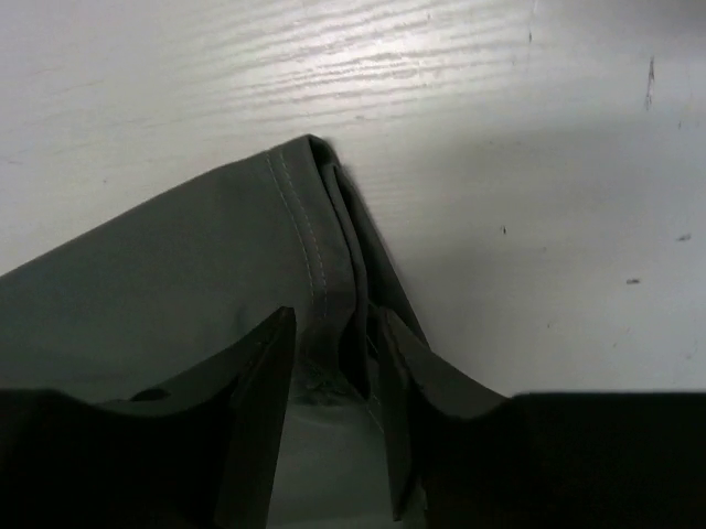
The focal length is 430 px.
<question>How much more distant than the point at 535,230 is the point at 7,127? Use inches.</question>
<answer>about 1.0 in</answer>
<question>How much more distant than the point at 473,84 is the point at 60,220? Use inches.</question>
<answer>about 1.9 in</answer>
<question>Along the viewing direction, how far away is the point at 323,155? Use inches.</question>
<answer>about 6.4 in</answer>
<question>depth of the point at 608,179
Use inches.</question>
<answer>about 5.9 in</answer>
